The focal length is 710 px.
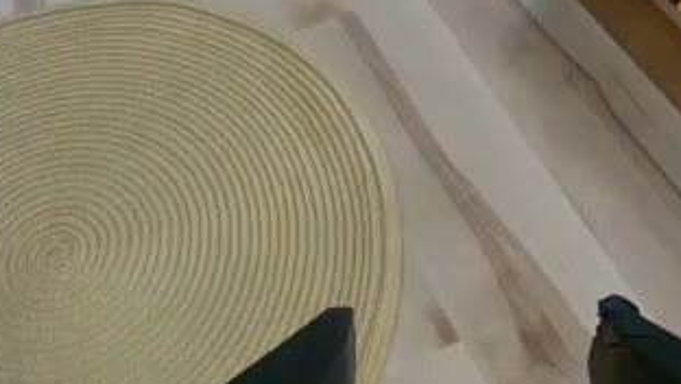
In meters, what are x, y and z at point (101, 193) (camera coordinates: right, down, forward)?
(-0.130, 0.001, 0.406)

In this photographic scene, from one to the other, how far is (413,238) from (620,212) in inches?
4.34

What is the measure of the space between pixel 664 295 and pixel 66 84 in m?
0.363

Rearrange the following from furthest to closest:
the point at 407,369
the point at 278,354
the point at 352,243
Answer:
the point at 352,243, the point at 407,369, the point at 278,354

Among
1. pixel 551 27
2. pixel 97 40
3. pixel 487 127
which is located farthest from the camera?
pixel 97 40

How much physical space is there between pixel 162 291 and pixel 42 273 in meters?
0.066

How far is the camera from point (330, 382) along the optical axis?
0.278ft

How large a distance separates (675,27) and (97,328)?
0.337 metres

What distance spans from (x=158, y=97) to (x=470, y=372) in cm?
24.4

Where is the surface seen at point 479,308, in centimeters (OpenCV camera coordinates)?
(6.9, 5.8, 34.5)

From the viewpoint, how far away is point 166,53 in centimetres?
45.3

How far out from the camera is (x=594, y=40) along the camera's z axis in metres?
0.420

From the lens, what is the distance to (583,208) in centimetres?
36.5

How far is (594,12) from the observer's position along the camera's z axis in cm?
42.7

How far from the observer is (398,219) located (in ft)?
1.221

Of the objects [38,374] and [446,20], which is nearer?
[38,374]

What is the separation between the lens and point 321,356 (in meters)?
0.086

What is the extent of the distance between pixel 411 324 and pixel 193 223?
0.424 ft

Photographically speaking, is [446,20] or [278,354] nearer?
[278,354]

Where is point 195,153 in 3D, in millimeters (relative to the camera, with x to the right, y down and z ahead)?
(-80, -21, 411)

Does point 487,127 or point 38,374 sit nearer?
point 38,374

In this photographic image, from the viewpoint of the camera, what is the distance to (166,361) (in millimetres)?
351

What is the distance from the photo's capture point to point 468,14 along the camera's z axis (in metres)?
0.443
